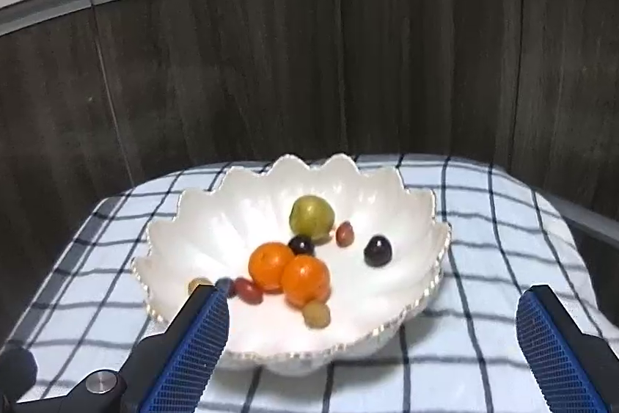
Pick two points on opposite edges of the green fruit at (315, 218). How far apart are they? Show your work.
Actual size: about 4.6 cm
Opposite edges: (291, 209), (333, 225)
Apparent size = sqrt((333 - 291)^2 + (225 - 209)^2) = 45 px
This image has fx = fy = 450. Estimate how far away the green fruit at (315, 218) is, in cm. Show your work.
Depth = focal length * actual size / apparent size = 450 * 4.6 / 45 = 46.0 cm
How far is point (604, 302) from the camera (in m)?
0.595
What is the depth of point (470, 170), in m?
0.594
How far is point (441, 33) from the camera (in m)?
0.666
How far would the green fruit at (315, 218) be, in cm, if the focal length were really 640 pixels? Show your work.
Depth = focal length * actual size / apparent size = 640 * 4.6 / 45 = 65.4 cm
